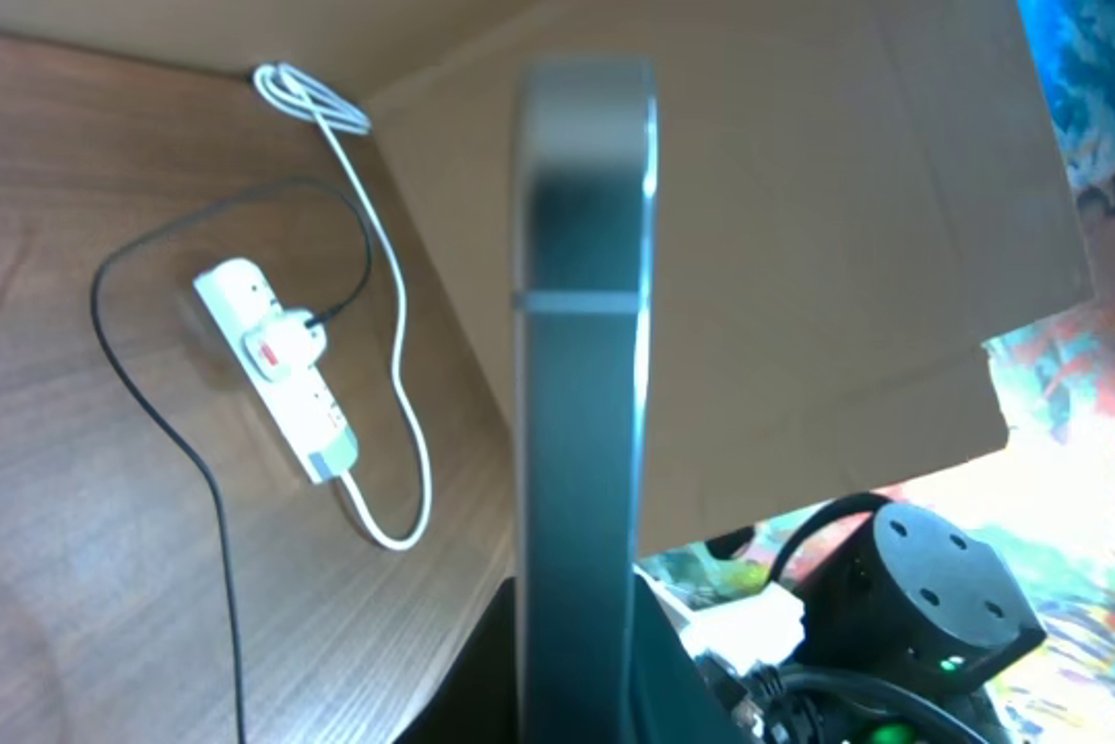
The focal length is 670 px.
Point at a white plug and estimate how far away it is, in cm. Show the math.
Location: (285, 344)
Edges: (253, 359), (322, 326)
Apparent size = sqrt((322 - 253)^2 + (359 - 326)^2) = 76 px
Physical size: about 6.3 cm
Distance from the camera = focal length * physical size / apparent size = 670 * 6.3 / 76 = 55.5 cm
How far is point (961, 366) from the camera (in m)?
0.866
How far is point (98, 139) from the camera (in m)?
0.508
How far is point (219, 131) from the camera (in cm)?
64.1
